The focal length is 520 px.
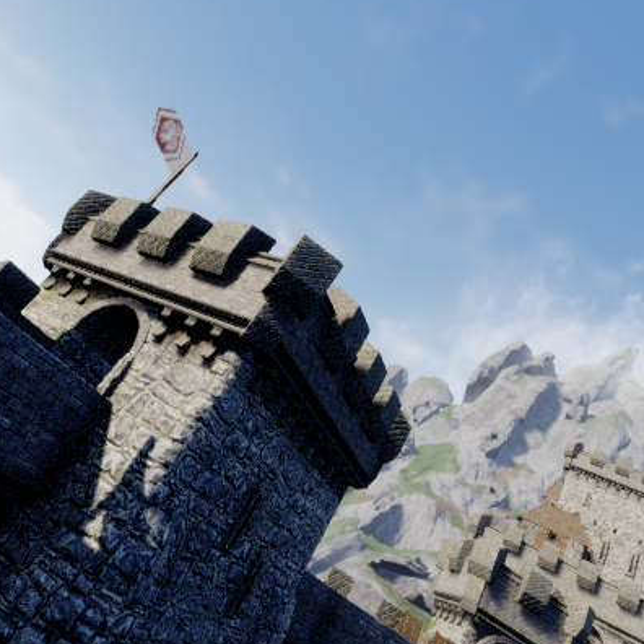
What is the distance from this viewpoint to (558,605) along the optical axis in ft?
97.0

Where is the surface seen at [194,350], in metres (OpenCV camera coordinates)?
(-3.47, 0.72, 13.95)

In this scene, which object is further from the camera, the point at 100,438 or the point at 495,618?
the point at 495,618

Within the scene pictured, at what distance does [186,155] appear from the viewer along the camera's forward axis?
2091cm

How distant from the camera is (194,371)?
13505 millimetres

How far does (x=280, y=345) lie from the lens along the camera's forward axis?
1351 cm

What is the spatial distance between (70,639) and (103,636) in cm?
62

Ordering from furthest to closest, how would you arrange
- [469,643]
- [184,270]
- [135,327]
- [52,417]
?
[469,643] > [135,327] > [184,270] > [52,417]

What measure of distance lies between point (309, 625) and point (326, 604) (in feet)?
3.58

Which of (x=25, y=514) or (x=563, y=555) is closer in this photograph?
(x=25, y=514)

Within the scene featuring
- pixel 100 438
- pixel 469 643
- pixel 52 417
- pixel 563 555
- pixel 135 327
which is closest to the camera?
pixel 52 417

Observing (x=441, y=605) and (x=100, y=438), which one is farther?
(x=441, y=605)

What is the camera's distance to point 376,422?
18892 mm

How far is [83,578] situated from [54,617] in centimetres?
80

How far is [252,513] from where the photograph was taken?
15.3 metres

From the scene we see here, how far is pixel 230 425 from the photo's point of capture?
530 inches

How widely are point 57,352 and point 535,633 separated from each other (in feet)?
91.6

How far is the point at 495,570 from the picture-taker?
96.5ft

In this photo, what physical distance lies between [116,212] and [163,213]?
7.23 feet

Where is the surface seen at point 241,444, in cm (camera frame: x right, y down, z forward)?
(-220, 324, 1411)

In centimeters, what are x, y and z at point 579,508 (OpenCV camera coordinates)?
(2811, 2019, 5960)

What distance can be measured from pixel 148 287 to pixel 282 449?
6.31 meters

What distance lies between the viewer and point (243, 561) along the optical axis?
15.7 metres
